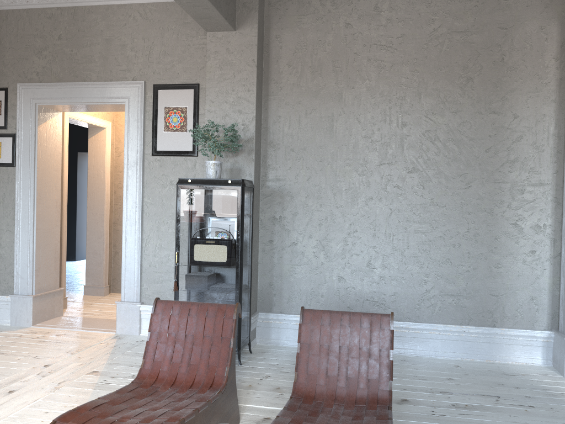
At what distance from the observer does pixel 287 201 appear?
14.5ft

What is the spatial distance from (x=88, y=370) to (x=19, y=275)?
180cm

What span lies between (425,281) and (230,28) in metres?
2.75

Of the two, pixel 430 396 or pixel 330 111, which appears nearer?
pixel 430 396

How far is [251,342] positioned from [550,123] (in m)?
3.13

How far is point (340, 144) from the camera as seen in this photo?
432 centimetres

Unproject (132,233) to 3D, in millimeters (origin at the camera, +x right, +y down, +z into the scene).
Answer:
(-1626, 202, 4650)

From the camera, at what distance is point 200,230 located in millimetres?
3899

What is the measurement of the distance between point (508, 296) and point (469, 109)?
161 centimetres

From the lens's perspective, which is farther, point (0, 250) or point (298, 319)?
point (0, 250)

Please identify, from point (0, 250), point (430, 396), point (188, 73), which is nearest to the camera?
point (430, 396)

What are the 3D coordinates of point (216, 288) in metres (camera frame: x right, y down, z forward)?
(-0.69, 0.61, 3.88)

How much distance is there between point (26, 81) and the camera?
484 cm

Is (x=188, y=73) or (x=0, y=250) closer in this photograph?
(x=188, y=73)

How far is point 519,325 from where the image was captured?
13.4 ft

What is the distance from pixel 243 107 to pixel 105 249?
3320 mm

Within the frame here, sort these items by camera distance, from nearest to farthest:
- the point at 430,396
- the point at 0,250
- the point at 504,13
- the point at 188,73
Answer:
the point at 430,396, the point at 504,13, the point at 188,73, the point at 0,250

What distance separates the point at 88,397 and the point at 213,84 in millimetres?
2658

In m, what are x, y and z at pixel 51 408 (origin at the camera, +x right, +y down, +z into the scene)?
(-1.53, 1.19, 2.96)

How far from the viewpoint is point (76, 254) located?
32.8 feet

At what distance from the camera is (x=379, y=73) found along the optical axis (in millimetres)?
4257

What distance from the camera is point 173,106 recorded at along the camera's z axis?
15.0ft

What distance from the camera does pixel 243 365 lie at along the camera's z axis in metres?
3.83
